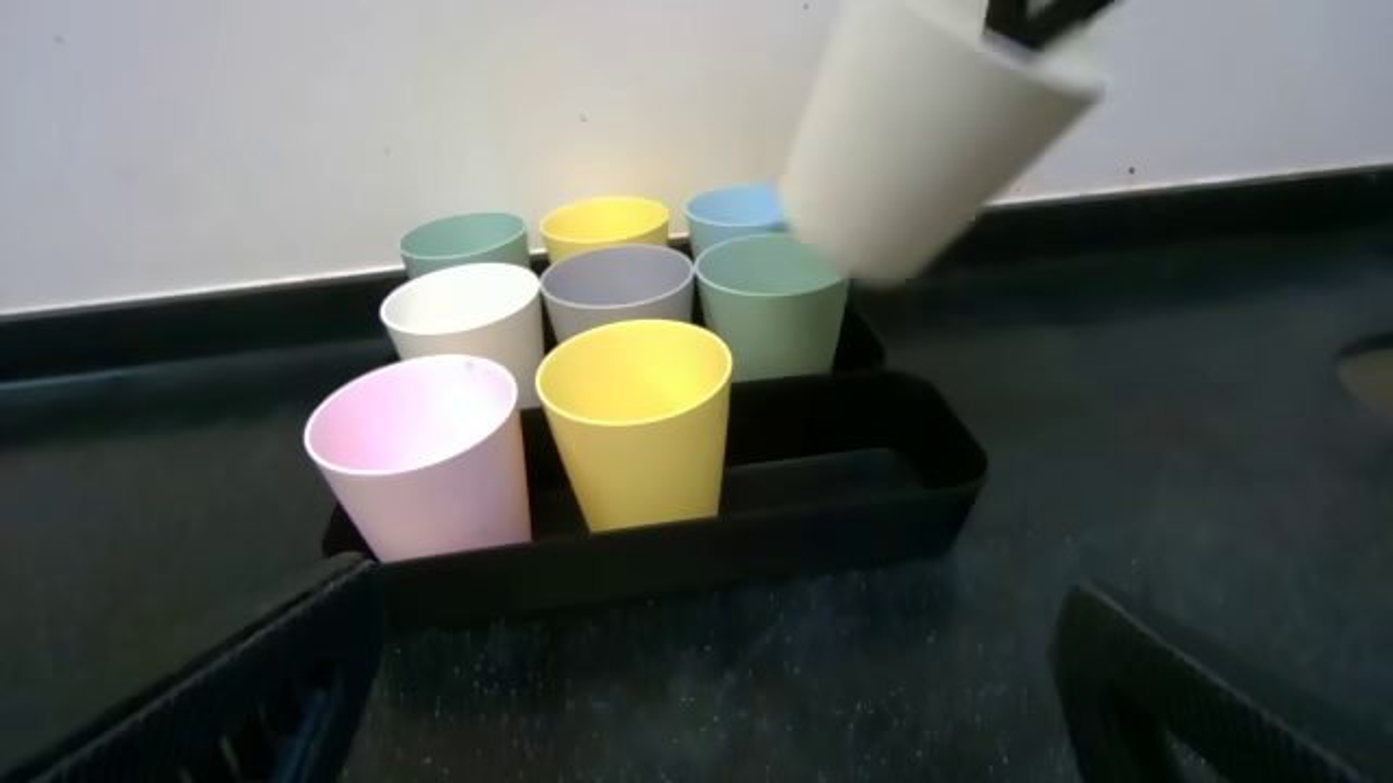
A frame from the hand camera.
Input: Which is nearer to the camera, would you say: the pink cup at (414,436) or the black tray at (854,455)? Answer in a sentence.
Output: Of the pink cup at (414,436) and the black tray at (854,455), the one in front from the camera's view is the pink cup.
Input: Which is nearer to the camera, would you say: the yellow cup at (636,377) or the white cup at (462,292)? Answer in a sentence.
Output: Of the yellow cup at (636,377) and the white cup at (462,292), the one in front from the camera's view is the yellow cup.
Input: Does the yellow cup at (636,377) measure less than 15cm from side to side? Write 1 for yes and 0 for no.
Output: 1
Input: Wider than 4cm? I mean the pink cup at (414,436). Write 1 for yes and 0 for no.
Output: 1
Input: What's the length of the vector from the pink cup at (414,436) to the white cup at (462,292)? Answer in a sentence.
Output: The actual distance between the pink cup at (414,436) and the white cup at (462,292) is close to 10.9cm.
